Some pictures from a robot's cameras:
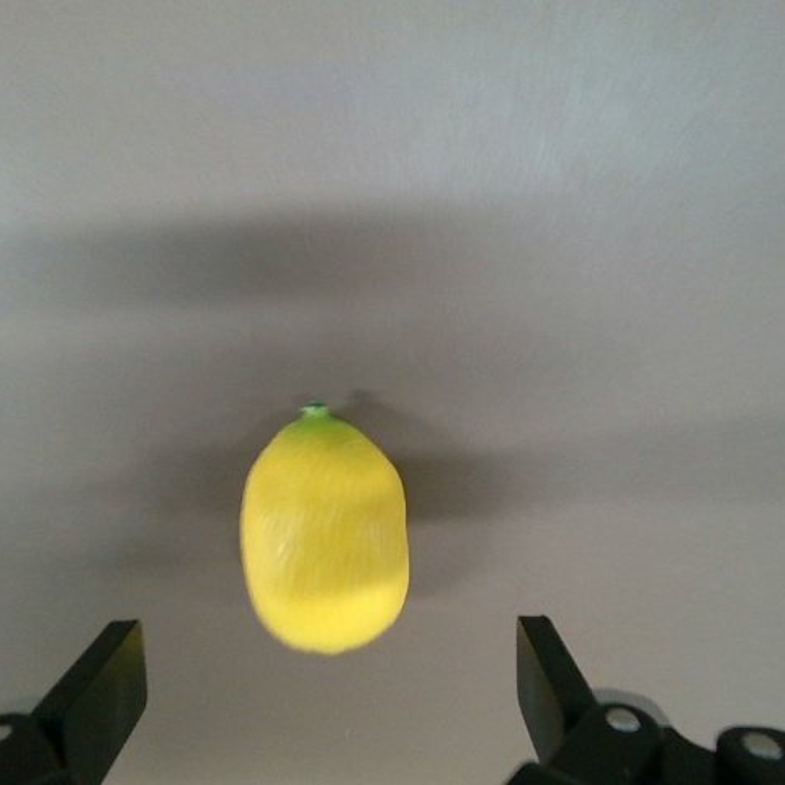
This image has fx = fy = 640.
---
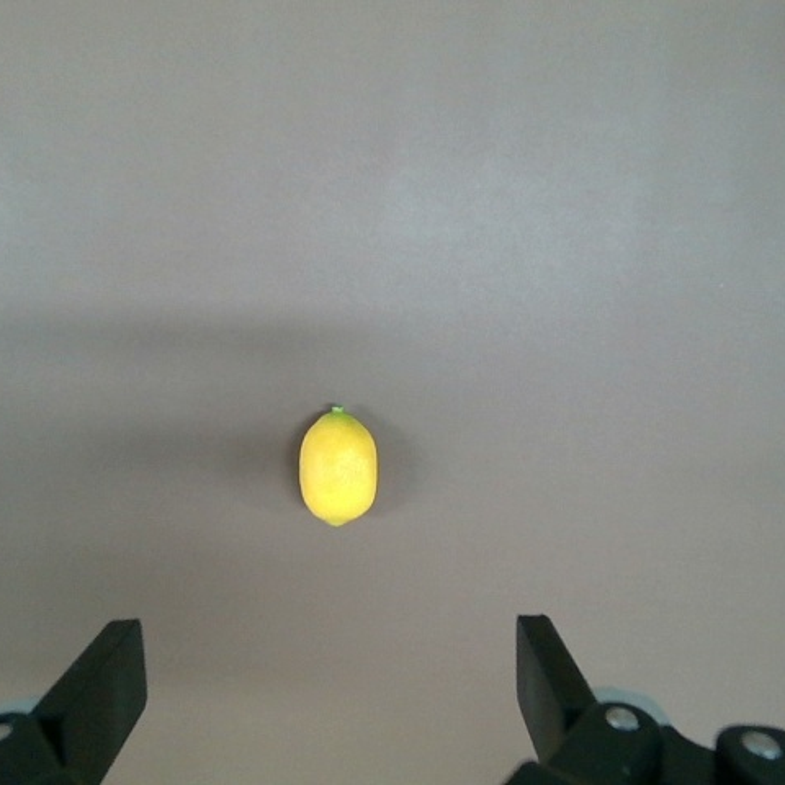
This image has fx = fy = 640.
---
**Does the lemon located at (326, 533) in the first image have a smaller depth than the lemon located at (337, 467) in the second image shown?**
yes

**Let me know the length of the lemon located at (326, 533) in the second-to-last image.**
9.3 centimetres

